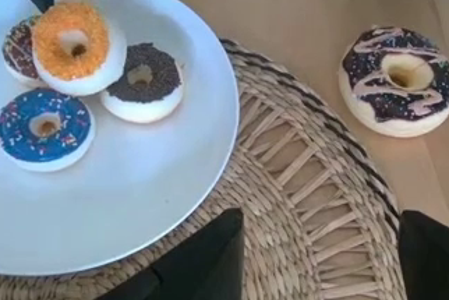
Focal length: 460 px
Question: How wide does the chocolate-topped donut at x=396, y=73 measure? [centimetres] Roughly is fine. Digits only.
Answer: 8

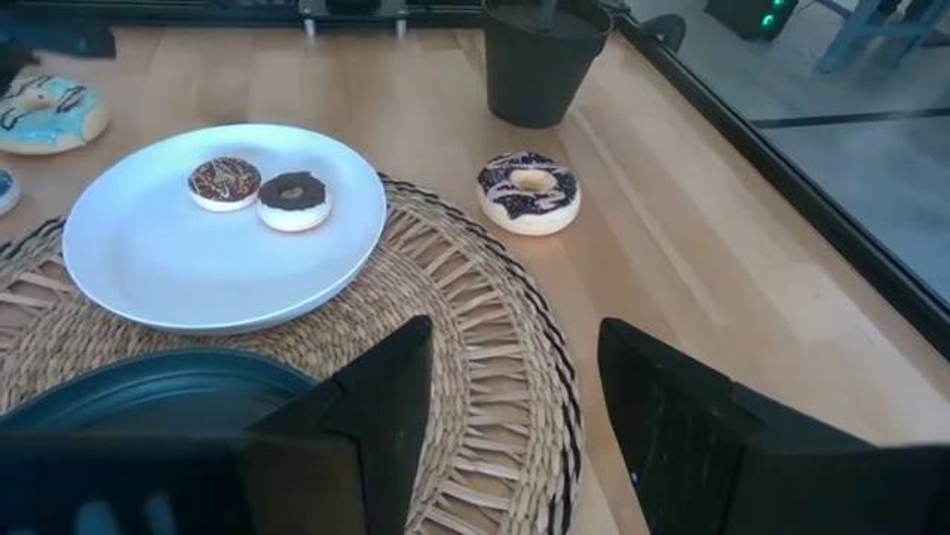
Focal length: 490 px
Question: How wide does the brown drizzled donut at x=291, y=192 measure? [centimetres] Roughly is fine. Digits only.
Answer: 5

